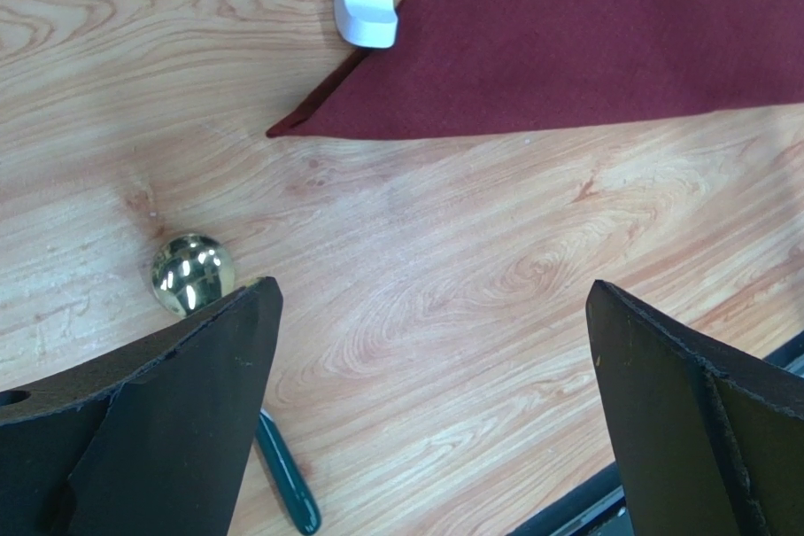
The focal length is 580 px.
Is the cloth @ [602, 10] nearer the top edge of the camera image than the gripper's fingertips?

yes

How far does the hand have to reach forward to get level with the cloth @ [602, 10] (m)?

0.298 metres

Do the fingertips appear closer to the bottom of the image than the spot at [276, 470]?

no

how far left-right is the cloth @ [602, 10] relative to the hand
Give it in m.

0.117 metres to the right

